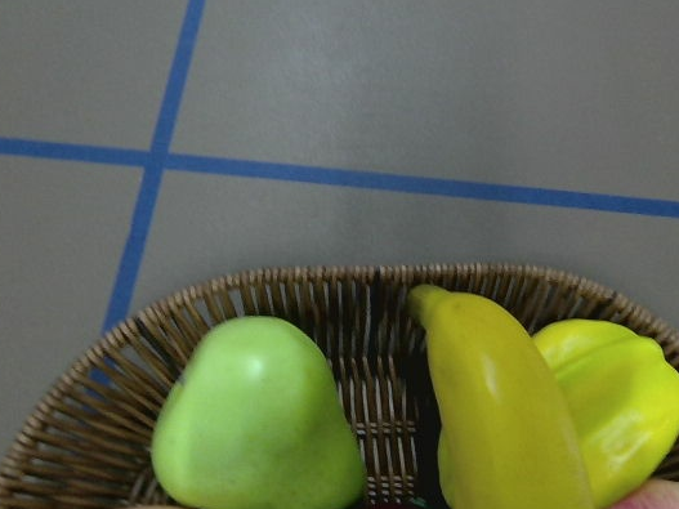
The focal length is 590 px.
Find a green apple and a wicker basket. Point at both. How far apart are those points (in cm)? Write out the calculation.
Green apple: at (253, 438), depth ≈ 18.0 cm
Wicker basket: at (76, 464), depth ≈ 21.6 cm
Offset in the image plane ≈ 7.5 cm
Depth offset = 21.6 - 18.0 = 3.6 cm
Total distance = √(offset in the image plane² + depth offset²) = √(7.5² + 3.6²) = 8.3 cm
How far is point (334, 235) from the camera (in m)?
0.291
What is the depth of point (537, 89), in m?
0.325
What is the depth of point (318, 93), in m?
0.315
